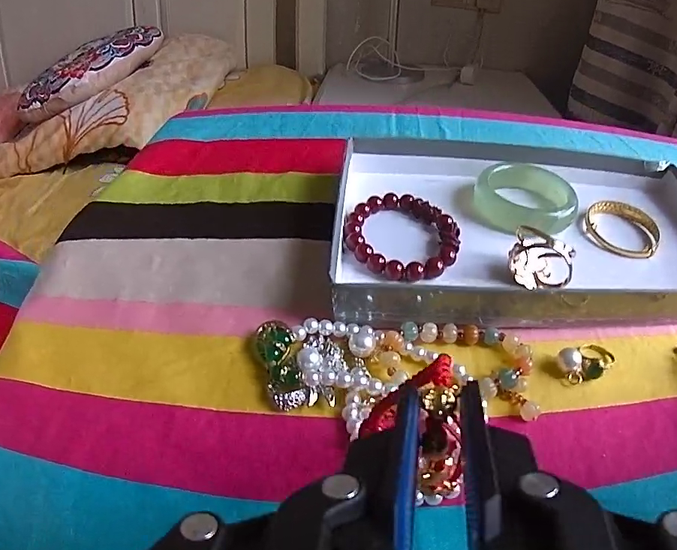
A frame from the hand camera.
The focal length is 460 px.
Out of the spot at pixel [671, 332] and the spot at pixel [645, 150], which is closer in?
The spot at pixel [671, 332], it seems.
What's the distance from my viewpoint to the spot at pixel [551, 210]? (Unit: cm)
28.6 centimetres or so.
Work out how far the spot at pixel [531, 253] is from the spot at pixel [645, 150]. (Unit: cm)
About 29.9 centimetres.
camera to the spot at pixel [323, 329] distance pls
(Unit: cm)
It's 23.3 centimetres away.
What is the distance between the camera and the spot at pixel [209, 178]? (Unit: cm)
About 37.7 centimetres.
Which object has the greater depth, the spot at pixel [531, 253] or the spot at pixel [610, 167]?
The spot at pixel [610, 167] is farther.
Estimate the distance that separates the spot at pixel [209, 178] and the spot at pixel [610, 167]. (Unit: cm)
Straight line: 34.3 centimetres.
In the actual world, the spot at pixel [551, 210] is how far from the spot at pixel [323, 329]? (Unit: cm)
I get 17.5 centimetres.
